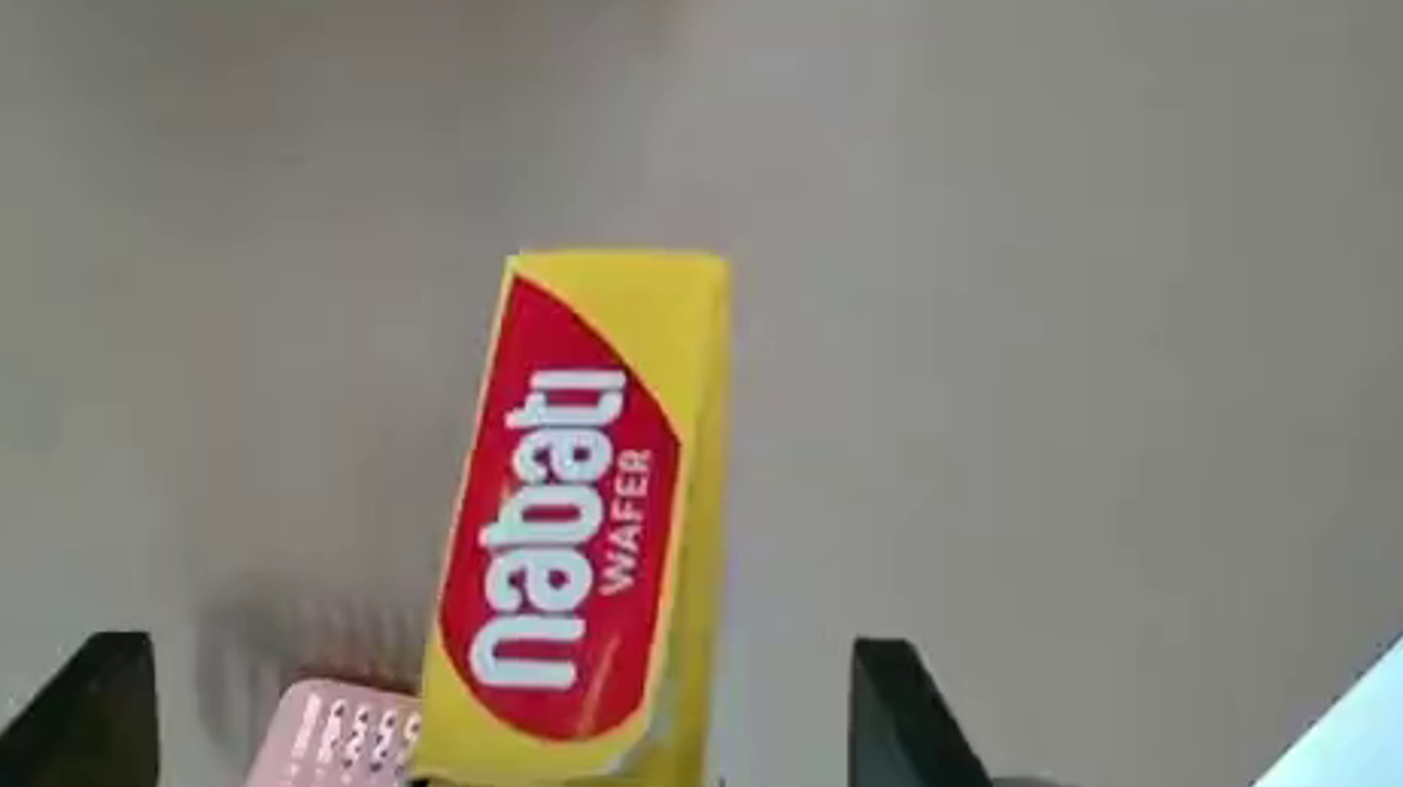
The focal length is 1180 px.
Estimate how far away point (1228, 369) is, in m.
0.55
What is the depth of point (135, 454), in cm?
67.4
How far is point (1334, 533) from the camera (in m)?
0.61
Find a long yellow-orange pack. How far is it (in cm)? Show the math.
Position in the image: (572, 651)
Opposite edges: (437, 606), (713, 621)
Apparent size = sqrt((713 - 437)**2 + (621 - 606)**2) = 276 px
Real size ~ 4.6 cm
Depth = focal length * real size / apparent size = 1180 * 4.6 / 276 = 19.7 cm
